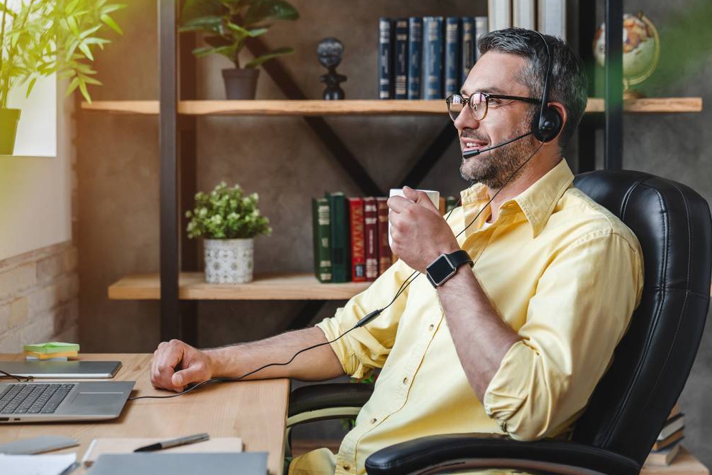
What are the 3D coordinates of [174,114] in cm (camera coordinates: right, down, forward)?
(-48, -33, 208)

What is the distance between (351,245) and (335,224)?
0.25 feet

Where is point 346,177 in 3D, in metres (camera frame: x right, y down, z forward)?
(-0.03, -0.19, 2.51)

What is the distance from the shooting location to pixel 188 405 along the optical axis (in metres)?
1.35

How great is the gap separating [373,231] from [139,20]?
994 millimetres

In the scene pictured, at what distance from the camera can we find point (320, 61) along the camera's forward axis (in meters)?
2.31

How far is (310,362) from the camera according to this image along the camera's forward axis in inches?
64.4

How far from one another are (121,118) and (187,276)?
1.80 feet

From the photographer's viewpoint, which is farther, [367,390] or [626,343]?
[367,390]

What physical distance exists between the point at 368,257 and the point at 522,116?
33.4 inches

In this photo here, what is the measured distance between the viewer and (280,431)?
1193 mm

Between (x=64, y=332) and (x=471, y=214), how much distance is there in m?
1.35

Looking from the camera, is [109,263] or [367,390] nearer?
[367,390]

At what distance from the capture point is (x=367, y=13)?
2.46 m

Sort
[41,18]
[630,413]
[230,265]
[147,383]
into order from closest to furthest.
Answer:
[630,413] → [147,383] → [41,18] → [230,265]

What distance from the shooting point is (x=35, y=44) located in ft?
6.12

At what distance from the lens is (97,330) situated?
251 centimetres

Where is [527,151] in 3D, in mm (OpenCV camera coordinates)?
(328, -165, 1501)

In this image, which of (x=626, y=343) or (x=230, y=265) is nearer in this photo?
(x=626, y=343)

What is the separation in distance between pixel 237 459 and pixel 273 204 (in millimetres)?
1586

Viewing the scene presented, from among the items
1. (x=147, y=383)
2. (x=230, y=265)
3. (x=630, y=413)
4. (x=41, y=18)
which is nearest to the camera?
(x=630, y=413)

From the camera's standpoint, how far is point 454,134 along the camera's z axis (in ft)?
8.08

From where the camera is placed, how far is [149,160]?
8.12 feet
